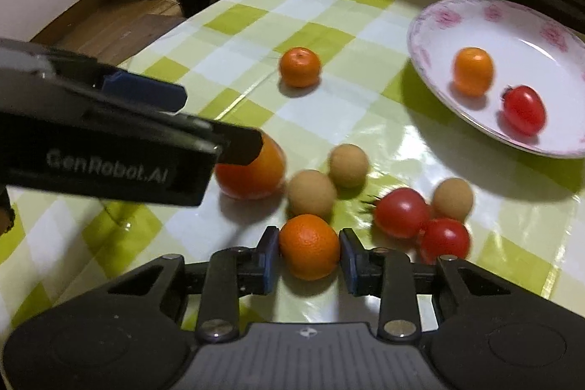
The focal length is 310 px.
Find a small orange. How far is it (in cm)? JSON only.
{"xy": [309, 247], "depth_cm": 12.6}
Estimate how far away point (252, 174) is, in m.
0.17
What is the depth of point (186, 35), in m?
0.31
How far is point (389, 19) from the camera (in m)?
0.28
